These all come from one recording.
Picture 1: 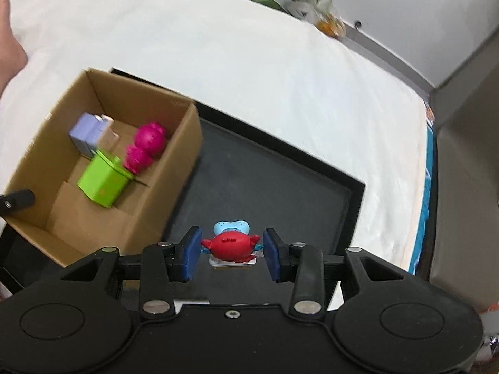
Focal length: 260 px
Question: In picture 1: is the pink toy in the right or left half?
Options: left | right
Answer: left

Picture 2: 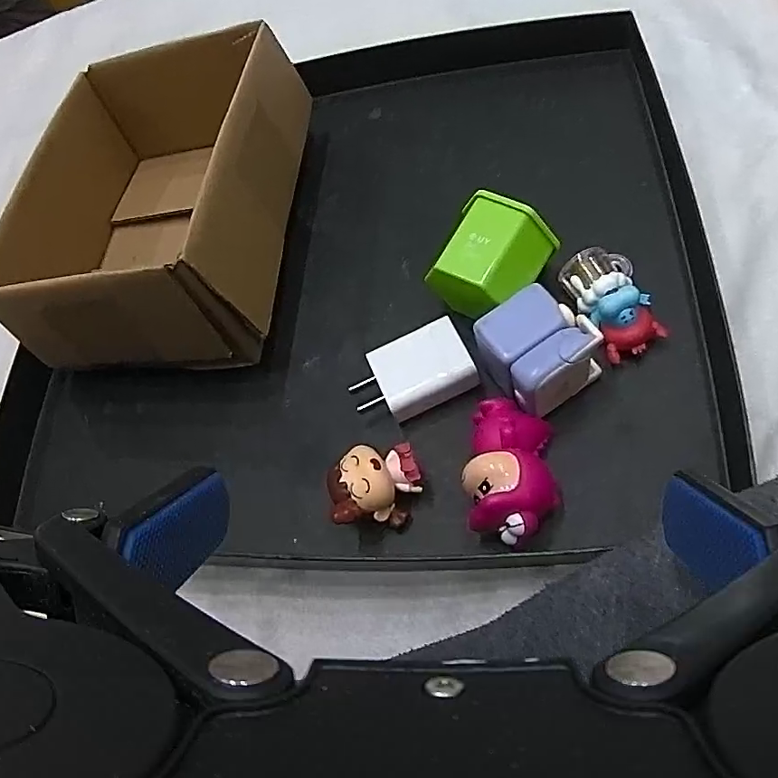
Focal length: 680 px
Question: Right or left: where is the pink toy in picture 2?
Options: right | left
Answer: right

